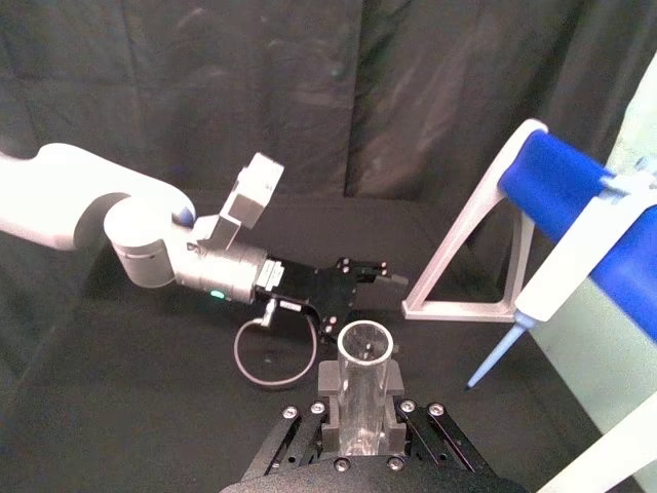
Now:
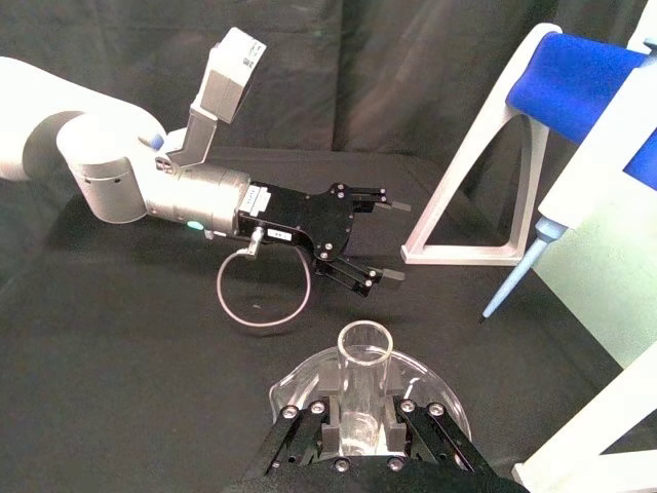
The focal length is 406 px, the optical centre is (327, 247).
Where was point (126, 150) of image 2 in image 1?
[161, 232]
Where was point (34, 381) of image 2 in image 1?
[75, 429]
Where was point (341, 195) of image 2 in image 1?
[346, 270]
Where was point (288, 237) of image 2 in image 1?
[298, 308]
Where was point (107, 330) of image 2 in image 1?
[136, 380]
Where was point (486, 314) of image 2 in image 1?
[471, 384]
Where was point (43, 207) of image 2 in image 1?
hidden
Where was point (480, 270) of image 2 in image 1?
[475, 327]
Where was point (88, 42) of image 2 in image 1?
[125, 99]
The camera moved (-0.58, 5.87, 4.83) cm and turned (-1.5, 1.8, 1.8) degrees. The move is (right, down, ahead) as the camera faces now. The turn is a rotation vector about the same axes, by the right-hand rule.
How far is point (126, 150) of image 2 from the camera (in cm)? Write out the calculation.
Match in image 1: (161, 232)
Lens distortion: small
Corrected for the turn = (161, 232) rotated by (1.5, -1.8, -1.8) degrees = (145, 227)
Disparity in y = 227 - 150 = 77 px
Pixels from centre = 227 - 247 = -20 px
Depth = (focal length * move down - pixels from centre * move ahead) / disparity = (406 * 5.87 - (-20) * 4.83) / 77 = (2383.22 - (-96.6)) / 77 = 2479.82 / 77 = 32.2 cm
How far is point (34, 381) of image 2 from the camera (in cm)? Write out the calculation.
Match in image 1: (75, 429)
Lens distortion: small
Corrected for the turn = (75, 429) rotated by (1.5, -1.8, -1.8) degrees = (66, 428)
Disparity in y = 428 - 381 = 47 px
Pixels from centre = 428 - 247 = 181 px
Depth = (focal length * move down - pixels from centre * move ahead) / disparity = (406 * 5.87 - 181 * 4.83) / 47 = (2383.22 - 874.23) / 47 = 1508.99 / 47 = 32.1 cm
